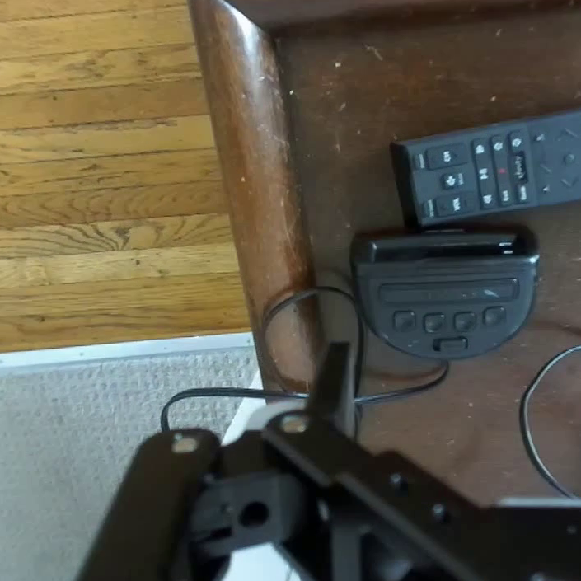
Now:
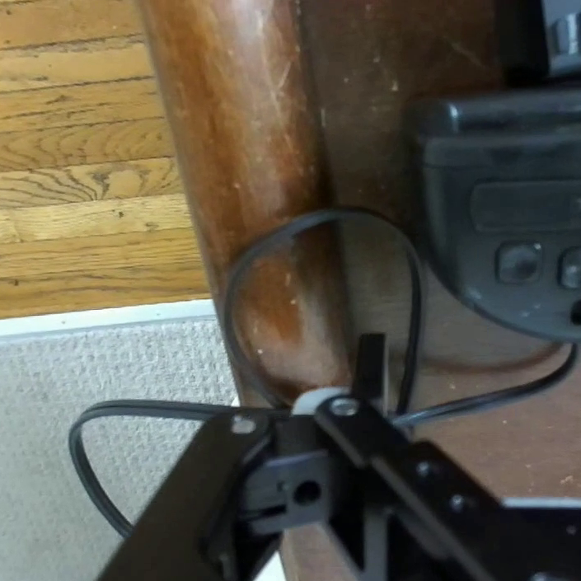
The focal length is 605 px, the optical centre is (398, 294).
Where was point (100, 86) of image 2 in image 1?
[126, 158]
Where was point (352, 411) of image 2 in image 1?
on the gripper
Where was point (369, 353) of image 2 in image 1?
[331, 359]
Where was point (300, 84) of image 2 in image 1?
[300, 226]
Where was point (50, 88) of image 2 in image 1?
[84, 158]
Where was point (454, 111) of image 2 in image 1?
[374, 246]
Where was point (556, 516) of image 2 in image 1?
on the gripper
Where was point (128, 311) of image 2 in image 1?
[139, 345]
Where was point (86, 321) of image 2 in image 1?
[102, 354]
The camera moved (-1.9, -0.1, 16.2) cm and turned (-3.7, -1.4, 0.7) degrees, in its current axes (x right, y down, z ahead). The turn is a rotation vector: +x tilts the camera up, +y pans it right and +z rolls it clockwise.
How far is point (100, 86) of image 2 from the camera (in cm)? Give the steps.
Same point in image 1: (126, 158)
Lens distortion: small
With the camera's turn undone = (126, 158) rotated by (3.7, 1.4, -0.7) degrees = (137, 121)
Parallax in x = 137 − 100 = 37 px
Pixels from centre = 137 − 398 = -261 px
Depth = (focal length × move right − pixels from centre × move ahead) ÷ parallax = (605 × (-1.9) − (-261) × 16.2) ÷ 37 = (-1149.5 − (-4228.2)) ÷ 37 = 3078.7 ÷ 37 = 83.2 cm
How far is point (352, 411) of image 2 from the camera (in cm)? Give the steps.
Same point in image 1: it moves with the camera, so can't triangulate
Depth by eye ≈ 11.9 cm
